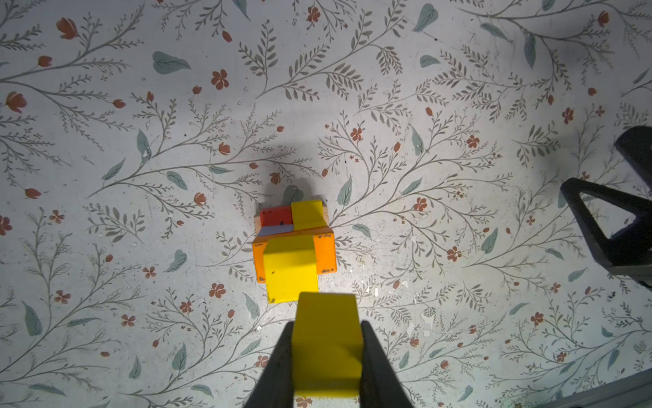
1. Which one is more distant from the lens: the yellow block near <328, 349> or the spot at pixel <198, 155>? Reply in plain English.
Farther: the spot at pixel <198, 155>
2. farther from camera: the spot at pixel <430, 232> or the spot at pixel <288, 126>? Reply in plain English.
Probably the spot at pixel <430, 232>.
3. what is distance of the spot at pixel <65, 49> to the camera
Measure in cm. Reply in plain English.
Its depth is about 19.9 centimeters.
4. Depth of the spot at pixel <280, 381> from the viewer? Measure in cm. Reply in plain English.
Roughly 6.4 centimeters.
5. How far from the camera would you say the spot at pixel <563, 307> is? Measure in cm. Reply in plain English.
It's about 31.9 centimeters away.
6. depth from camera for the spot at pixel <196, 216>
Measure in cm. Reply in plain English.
It's about 23.4 centimeters away.
